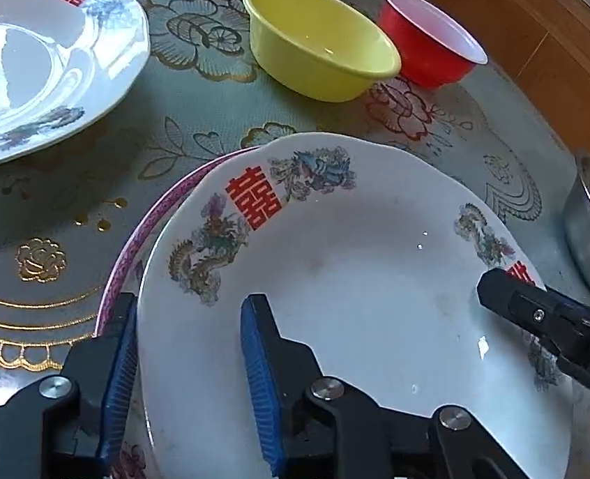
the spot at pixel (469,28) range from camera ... 124.2 centimetres.
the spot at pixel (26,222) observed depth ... 15.9 centimetres.
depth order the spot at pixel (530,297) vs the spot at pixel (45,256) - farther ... The spot at pixel (530,297).
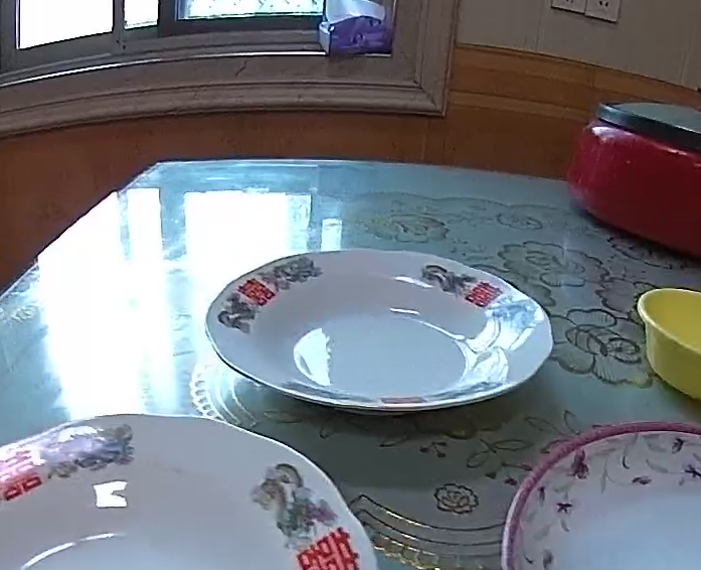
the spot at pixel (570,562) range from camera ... 21.3 centimetres.
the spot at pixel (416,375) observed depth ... 37.1 centimetres.
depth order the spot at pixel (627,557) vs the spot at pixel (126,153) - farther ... The spot at pixel (126,153).
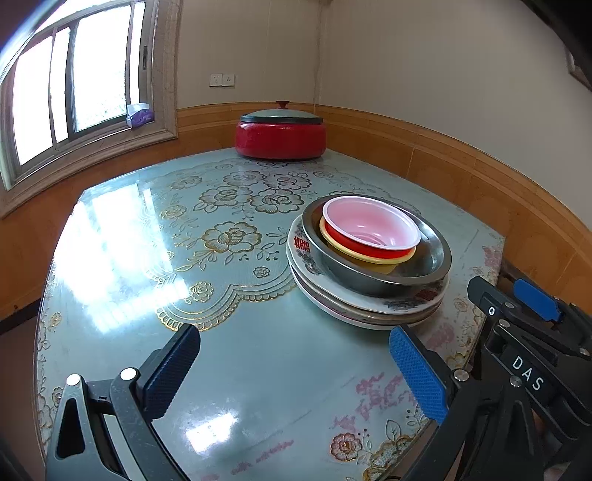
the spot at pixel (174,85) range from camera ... 95.5 centimetres.
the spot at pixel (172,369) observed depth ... 7.7 centimetres.
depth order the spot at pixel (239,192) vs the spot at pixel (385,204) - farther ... The spot at pixel (239,192).
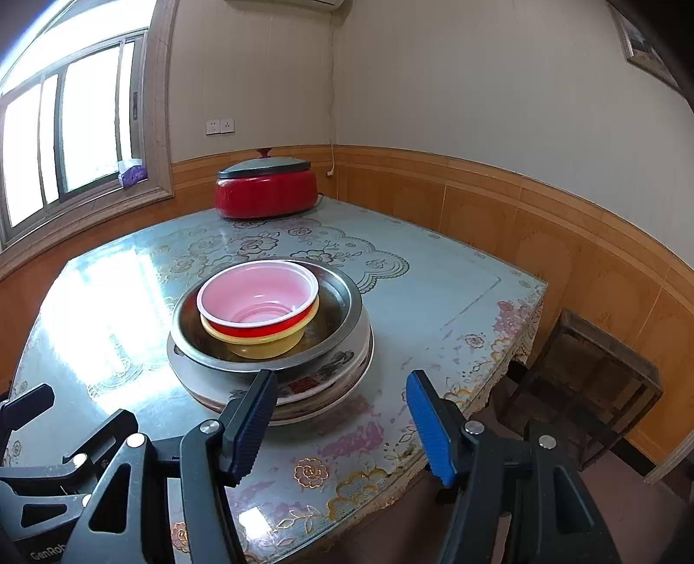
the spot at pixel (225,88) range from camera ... 116.4 centimetres.
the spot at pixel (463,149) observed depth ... 105.5 centimetres.
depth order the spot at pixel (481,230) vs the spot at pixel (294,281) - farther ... The spot at pixel (481,230).
